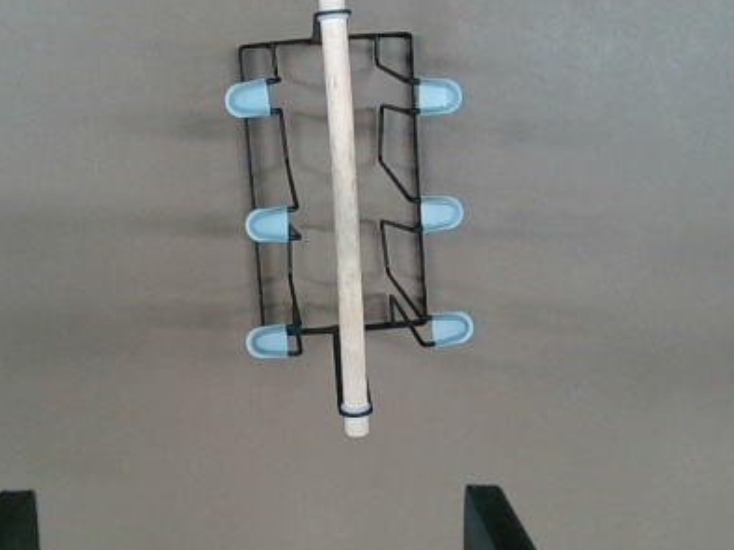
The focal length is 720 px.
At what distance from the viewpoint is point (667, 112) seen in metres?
0.566

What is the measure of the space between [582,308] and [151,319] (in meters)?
0.347

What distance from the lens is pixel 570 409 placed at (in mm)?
619

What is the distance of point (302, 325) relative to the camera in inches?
23.06

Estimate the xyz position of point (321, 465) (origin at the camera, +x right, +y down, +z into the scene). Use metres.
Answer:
(-0.040, 0.159, 0.616)

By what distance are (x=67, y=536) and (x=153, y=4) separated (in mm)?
451

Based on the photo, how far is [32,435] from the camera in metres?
0.592

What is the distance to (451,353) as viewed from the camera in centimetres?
60.0

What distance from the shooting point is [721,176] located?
0.581 meters

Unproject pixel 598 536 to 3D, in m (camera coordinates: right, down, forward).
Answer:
(0.195, 0.221, 0.648)

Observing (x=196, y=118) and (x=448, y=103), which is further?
(x=196, y=118)

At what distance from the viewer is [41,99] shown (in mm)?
528

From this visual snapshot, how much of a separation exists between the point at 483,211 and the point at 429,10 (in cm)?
15.9

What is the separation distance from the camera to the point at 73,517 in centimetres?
61.2

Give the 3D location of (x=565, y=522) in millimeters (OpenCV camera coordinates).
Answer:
(166, 209, 643)

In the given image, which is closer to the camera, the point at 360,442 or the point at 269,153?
the point at 269,153

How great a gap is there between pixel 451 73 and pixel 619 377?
0.927ft

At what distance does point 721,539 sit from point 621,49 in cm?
42.2

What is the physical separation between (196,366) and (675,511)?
422 mm

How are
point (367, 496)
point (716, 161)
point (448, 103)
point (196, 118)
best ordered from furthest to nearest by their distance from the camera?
point (367, 496) → point (716, 161) → point (196, 118) → point (448, 103)

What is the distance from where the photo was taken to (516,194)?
1.880 feet

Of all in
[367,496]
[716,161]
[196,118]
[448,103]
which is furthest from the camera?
[367,496]
